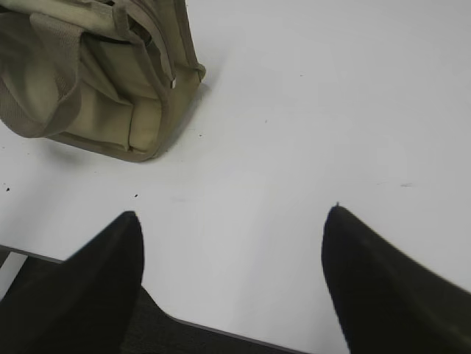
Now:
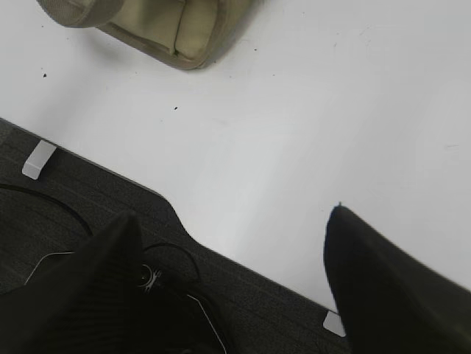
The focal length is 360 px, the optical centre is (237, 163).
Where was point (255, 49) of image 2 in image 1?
[200, 135]
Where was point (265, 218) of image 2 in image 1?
[233, 280]
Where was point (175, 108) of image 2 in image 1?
[135, 195]
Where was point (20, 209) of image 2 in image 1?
out of view
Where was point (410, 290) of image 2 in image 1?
on the gripper
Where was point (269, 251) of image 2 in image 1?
[243, 311]
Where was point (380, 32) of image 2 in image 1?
[300, 106]
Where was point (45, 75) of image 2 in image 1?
[8, 189]
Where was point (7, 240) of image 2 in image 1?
out of view
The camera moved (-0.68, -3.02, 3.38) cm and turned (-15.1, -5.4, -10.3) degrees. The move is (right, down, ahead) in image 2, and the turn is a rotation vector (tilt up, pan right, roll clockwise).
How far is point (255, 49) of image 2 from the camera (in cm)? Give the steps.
Match in image 1: (200, 135)
Lens distortion: small
With the camera's turn undone = (200, 135) rotated by (15.1, 5.4, 10.3) degrees = (248, 32)
Parallax in y = 32 - 49 = -17 px
Pixels from centre = 32 - 163 = -131 px
Depth = (focal length * move down - pixels from centre * move ahead) / parallax = (360 * (-3.02) - (-131) * 3.38) / (-17) = (-1087.2 - (-442.78)) / (-17) = -644.42 / (-17) = 37.9 cm
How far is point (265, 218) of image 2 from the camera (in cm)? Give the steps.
Match in image 1: (233, 280)
Lens distortion: small
With the camera's turn undone = (233, 280) rotated by (15.1, 5.4, 10.3) degrees = (255, 182)
Parallax in y = 182 - 218 = -36 px
Pixels from centre = 182 - 163 = 19 px
Depth = (focal length * move down - pixels from centre * move ahead) / parallax = (360 * (-3.02) - 19 * 3.38) / (-36) = (-1087.2 - 64.22) / (-36) = -1151.42 / (-36) = 32.0 cm
